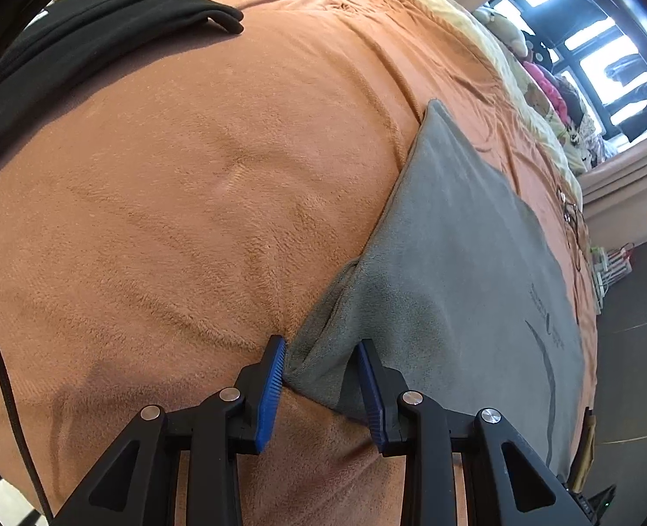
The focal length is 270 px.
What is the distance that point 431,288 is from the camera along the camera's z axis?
0.474 ft

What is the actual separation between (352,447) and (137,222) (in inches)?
5.19

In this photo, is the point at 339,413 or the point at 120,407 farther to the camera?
the point at 339,413

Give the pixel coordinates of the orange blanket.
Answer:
(166, 218)

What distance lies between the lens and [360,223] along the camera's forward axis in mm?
140

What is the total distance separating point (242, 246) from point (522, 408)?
0.28 metres

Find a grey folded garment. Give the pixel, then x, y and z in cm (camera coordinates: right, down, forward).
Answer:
[463,279], at (9.9, 1.1, 17.1)

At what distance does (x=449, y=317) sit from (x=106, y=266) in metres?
0.18

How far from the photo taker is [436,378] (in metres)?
0.13

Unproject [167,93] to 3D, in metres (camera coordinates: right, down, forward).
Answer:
(-0.087, -0.097, 0.109)

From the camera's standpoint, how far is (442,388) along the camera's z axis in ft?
0.44

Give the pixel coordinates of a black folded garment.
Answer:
(71, 30)

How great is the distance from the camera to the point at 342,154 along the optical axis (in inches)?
6.01

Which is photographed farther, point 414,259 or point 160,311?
point 414,259

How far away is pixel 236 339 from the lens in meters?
0.09

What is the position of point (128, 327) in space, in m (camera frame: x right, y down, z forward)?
(-0.069, 0.022, 0.074)

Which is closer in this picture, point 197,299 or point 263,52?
point 197,299

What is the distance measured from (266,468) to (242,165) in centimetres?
13.2

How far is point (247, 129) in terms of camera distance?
0.13 metres

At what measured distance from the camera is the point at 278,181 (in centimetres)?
12.3
